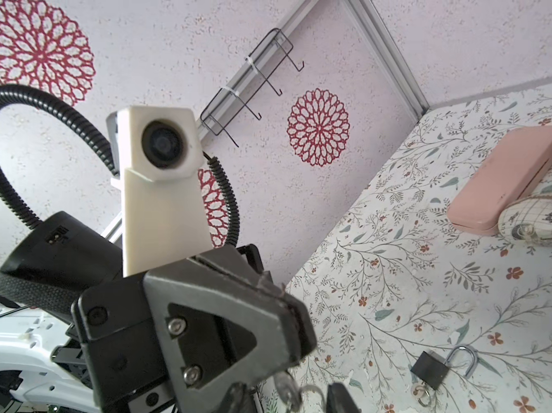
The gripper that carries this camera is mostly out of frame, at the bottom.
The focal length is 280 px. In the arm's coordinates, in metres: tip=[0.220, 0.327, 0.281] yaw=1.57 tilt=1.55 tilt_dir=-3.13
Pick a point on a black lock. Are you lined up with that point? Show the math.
Black lock: at (429, 368)
Where the gripper would land if lowered vertically: (284, 398)
Offset right in the picture ≈ -0.004 m
Offset up in the picture ≈ 0.153 m
Picture right, in the arm's axes = (cos(yaw), sin(yaw)) = (cos(1.57), sin(1.57)) = (0.001, 1.000)
Picture up, in the arm's axes = (-sin(yaw), cos(yaw)) = (-1.000, 0.001)
Move = offset right · picture right + offset up · picture up = -0.004 · (0.001, 1.000) + 0.153 · (-1.000, 0.001) = (-0.153, -0.004) m
Goal = tip + move = (0.220, 0.327) + (-0.153, -0.004) = (0.067, 0.323) m
Length of the move = √((-0.153)² + (-0.004)²) = 0.153 m
Lined up (within 0.02 m)? 0.153 ≥ 0.02, so no
